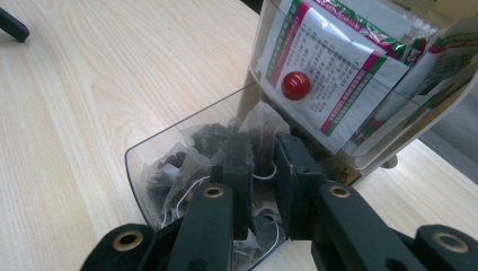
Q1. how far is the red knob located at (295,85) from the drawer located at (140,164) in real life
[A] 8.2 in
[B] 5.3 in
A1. [B] 5.3 in

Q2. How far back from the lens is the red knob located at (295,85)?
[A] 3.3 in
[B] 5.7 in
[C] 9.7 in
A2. [B] 5.7 in

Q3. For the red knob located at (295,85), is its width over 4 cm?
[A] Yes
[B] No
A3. [B] No

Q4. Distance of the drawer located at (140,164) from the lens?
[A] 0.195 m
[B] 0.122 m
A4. [A] 0.195 m

